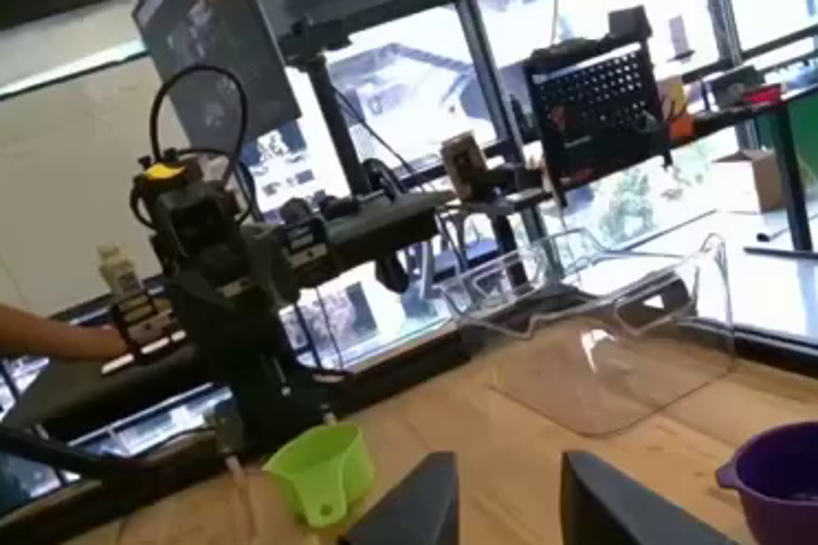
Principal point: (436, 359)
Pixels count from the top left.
Tell me the coordinates of the green cup in the camera's frame of reference, where the axes are x right, y down, z forward, in millimeters.
=> (-99, 85, 540)
